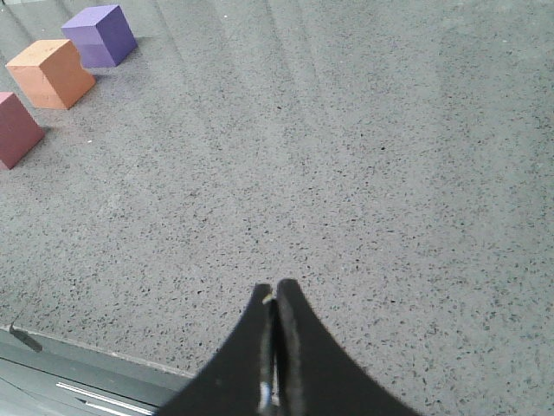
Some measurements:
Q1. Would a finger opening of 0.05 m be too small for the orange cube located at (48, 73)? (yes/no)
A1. Yes

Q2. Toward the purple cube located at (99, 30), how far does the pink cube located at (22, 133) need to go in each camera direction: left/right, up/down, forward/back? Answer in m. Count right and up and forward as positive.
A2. [0.050, 0.147, 0.085]

